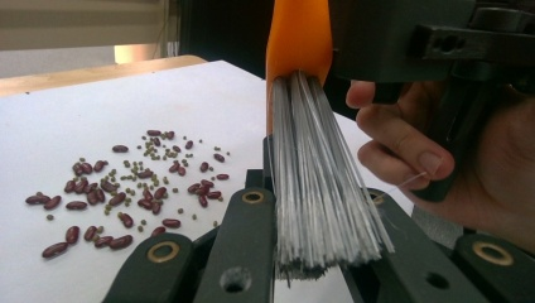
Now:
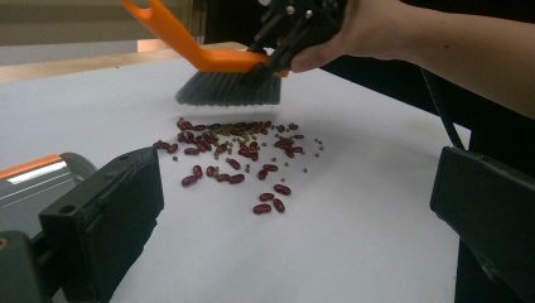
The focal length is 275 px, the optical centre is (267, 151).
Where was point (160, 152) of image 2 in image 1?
[34, 209]
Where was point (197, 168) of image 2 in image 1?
[73, 230]
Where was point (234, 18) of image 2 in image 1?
[207, 24]
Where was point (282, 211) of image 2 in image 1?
hidden
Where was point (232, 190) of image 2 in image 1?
[108, 258]
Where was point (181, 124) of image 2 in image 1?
[77, 167]
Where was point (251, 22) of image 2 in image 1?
[224, 28]
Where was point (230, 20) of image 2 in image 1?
[203, 26]
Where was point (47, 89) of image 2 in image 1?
out of view
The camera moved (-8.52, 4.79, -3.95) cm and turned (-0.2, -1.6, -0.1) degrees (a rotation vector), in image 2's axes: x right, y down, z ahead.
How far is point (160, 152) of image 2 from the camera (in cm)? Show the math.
Match in image 1: (34, 209)
Lens distortion: small
Corrected for the turn = (34, 209) rotated by (0.2, 1.6, 0.1) degrees = (47, 206)
Disparity in x = 47 − 160 = -113 px
Pixels from centre = 47 − 267 = -220 px
Depth = (focal length × move right − pixels from centre × move ahead) ÷ disparity = (275 × (-8.52) − (-220) × (-3.95)) ÷ (-113) = (-2343 − 869) ÷ (-113) = -3212 ÷ (-113) = 28.4 cm
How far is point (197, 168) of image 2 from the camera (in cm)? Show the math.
Match in image 1: (73, 230)
Lens distortion: small
Corrected for the turn = (73, 230) rotated by (0.2, 1.6, 0.1) degrees = (84, 227)
Disparity in x = 84 − 197 = -113 px
Pixels from centre = 84 − 267 = -183 px
Depth = (focal length × move right − pixels from centre × move ahead) ÷ disparity = (275 × (-8.52) − (-183) × (-3.95)) ÷ (-113) = (-2343 − 722.85) ÷ (-113) = -3065.85 ÷ (-113) = 27.1 cm
